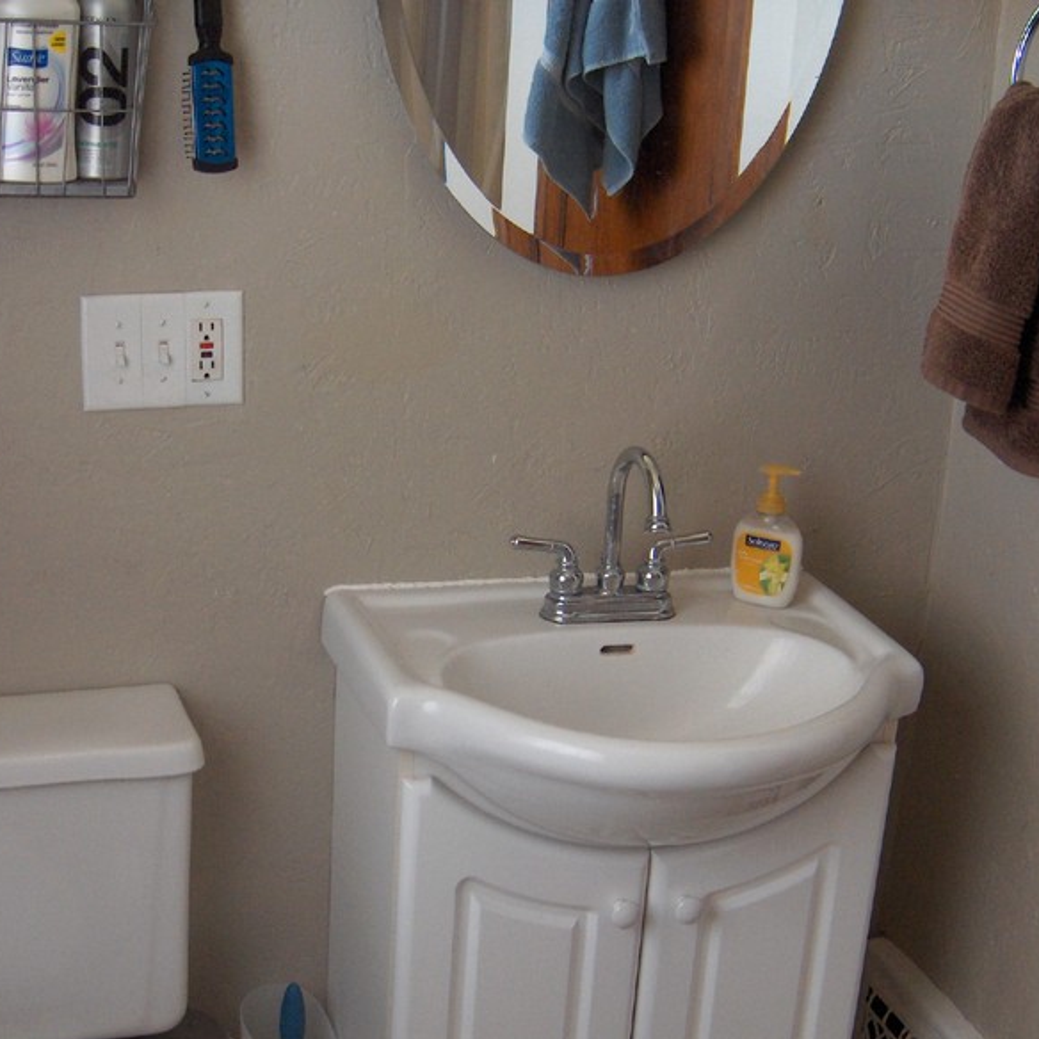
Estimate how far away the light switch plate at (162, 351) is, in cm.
180.4
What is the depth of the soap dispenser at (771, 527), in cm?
196.5
